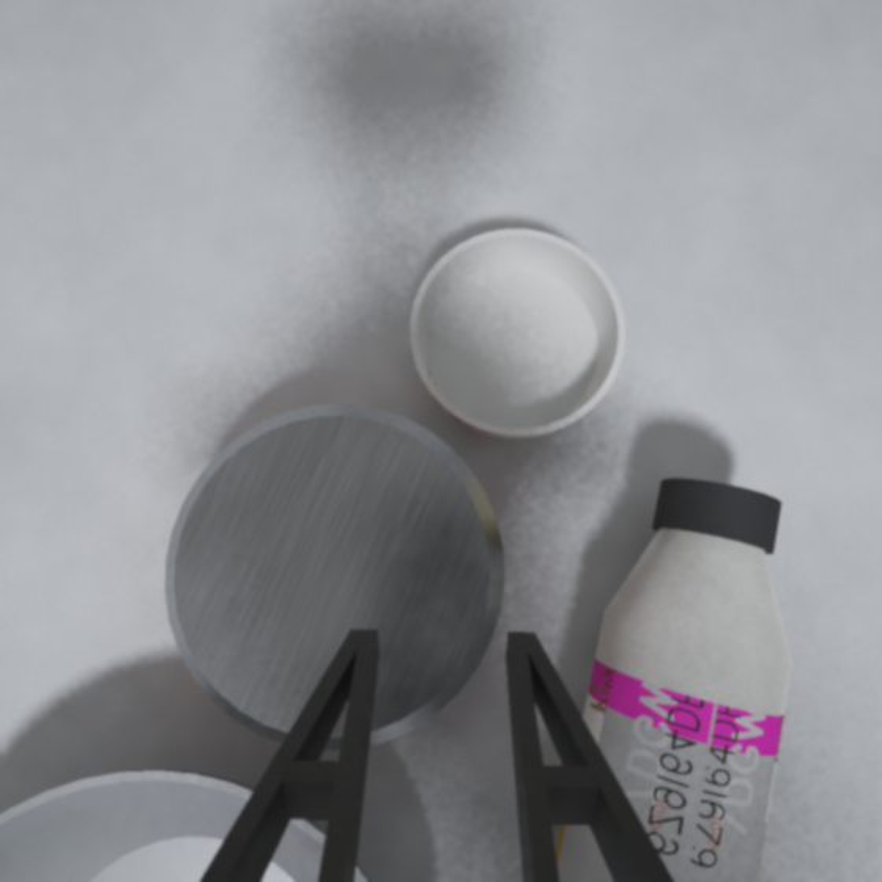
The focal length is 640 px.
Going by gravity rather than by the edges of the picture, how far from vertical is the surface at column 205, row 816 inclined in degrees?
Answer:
49 degrees
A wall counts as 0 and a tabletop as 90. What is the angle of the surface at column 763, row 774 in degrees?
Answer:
52 degrees
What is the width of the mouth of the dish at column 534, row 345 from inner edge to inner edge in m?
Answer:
0.057 m
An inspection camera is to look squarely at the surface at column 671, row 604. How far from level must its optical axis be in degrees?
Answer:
47 degrees
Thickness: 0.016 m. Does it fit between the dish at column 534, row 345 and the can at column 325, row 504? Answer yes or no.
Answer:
no
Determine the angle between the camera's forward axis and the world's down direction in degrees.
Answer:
9 degrees
